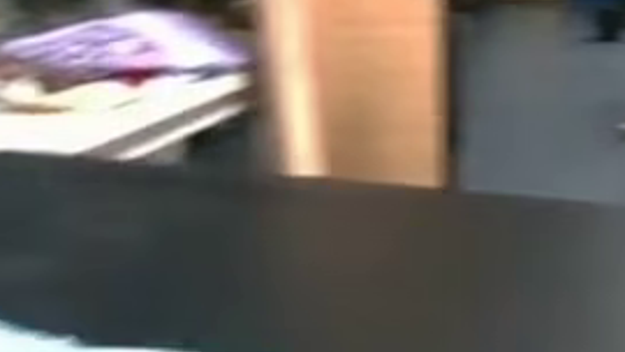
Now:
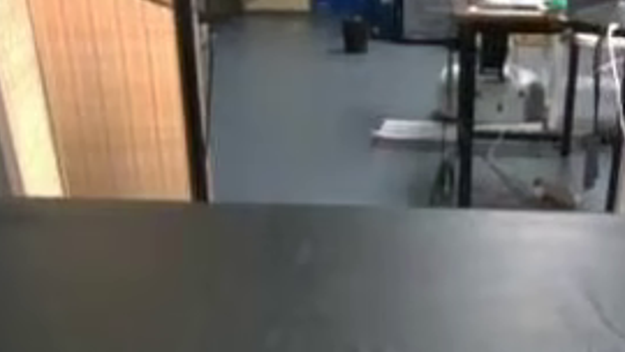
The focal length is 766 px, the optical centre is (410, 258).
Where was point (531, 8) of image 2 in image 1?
out of view
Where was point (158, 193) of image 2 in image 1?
[411, 178]
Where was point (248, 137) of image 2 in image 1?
[495, 126]
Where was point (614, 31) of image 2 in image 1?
out of view
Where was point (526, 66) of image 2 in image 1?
out of view
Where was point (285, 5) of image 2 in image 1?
out of view
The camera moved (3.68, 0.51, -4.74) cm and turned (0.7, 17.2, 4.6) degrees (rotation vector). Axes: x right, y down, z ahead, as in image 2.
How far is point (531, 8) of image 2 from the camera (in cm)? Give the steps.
In image 1: out of view, so can't triangulate
Depth ≈ 217.4 cm
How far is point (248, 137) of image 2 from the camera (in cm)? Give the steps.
In image 1: (495, 126)
Lens distortion: small
Without the rotation = (495, 126) rotated by (-0.7, -17.2, -4.6) degrees = (252, 137)
Disparity in x = 252 - 248 = 4 px, too small to triangulate
Depth ≈ 377.0 cm
